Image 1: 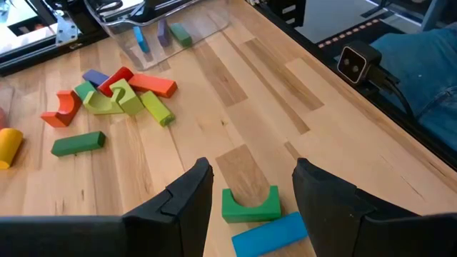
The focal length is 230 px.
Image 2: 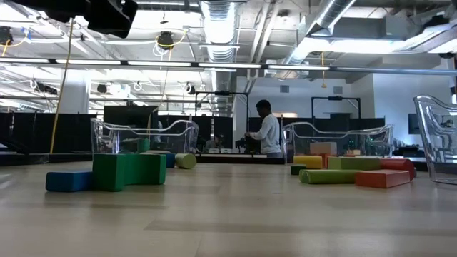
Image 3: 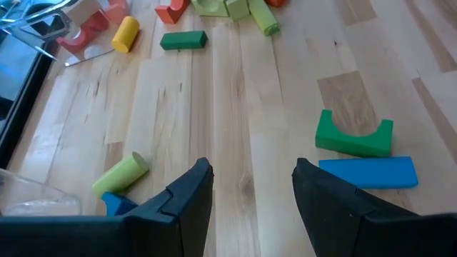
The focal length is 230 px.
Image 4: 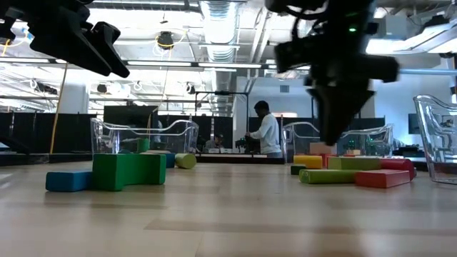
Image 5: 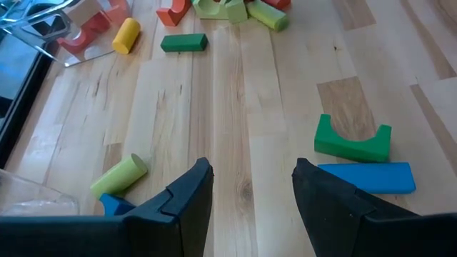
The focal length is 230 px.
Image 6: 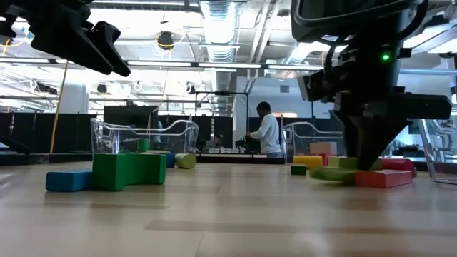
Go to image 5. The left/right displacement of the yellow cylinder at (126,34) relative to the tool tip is 7.6 in to the left.
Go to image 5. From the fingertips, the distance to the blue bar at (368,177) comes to 5.7 in.
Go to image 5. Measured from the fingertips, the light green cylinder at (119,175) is 8.3 in away.
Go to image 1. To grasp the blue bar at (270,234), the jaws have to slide right.
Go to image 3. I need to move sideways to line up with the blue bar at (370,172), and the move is 4.4 in to the right.
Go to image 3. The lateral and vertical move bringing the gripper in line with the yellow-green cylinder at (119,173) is 5.5 in to the left and 3.2 in down.
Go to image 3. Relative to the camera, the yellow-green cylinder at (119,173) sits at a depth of 10.5 in.
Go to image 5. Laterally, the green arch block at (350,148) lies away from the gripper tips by 3.8 in to the right.
